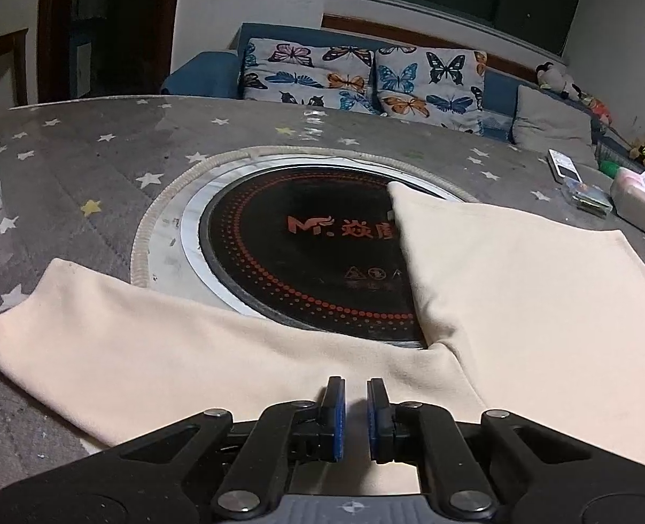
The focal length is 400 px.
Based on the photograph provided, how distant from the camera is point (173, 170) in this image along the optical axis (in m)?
0.338

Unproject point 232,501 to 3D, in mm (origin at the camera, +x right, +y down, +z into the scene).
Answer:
(-16, 41, 58)

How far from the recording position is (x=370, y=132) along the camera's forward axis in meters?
0.505

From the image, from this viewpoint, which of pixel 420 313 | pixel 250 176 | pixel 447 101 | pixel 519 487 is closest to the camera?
pixel 519 487

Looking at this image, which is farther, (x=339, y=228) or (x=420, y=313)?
(x=339, y=228)

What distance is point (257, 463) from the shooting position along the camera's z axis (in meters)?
0.072

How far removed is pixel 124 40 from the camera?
2.763 m

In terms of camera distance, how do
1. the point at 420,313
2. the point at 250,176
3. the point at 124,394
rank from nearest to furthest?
1. the point at 124,394
2. the point at 420,313
3. the point at 250,176

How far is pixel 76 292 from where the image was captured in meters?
0.182

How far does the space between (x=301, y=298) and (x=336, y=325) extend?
2.8 centimetres

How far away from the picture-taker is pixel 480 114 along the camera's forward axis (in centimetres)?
194.2

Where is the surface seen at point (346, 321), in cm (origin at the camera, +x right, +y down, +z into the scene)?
(1.3, 3.3, 22.0)

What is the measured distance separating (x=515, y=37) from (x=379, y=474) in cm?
328.1

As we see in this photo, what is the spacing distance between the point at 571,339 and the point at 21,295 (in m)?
0.350

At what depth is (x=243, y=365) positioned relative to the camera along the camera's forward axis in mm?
175

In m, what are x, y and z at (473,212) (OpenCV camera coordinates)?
(0.138, -0.047, 0.347)

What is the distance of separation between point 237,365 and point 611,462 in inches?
6.03

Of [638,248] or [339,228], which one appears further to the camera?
[638,248]

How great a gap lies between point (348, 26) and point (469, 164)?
1.956m

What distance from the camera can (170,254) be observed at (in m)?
0.243

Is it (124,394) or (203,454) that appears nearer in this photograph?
(203,454)

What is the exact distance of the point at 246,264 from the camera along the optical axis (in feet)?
0.820

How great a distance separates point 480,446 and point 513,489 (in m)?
0.021
